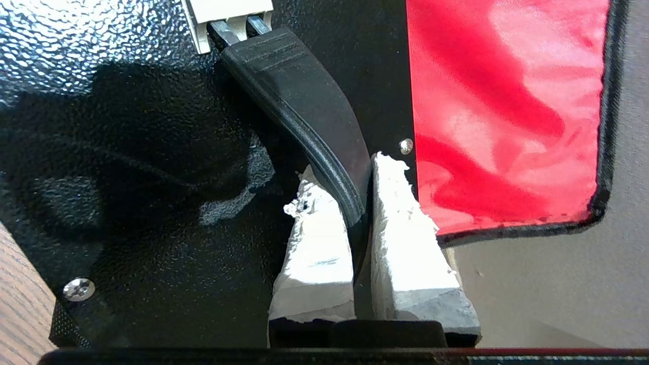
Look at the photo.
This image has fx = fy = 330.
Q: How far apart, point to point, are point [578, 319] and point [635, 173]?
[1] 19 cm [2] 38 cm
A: [1] 19 cm
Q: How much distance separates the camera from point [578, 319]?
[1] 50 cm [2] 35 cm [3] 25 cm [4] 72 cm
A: [2] 35 cm
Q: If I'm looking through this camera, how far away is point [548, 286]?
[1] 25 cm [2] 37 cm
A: [2] 37 cm
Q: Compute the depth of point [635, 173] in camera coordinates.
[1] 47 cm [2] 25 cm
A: [2] 25 cm
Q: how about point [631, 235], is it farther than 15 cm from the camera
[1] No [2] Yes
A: [2] Yes
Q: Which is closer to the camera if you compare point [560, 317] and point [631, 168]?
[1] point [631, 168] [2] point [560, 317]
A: [1] point [631, 168]
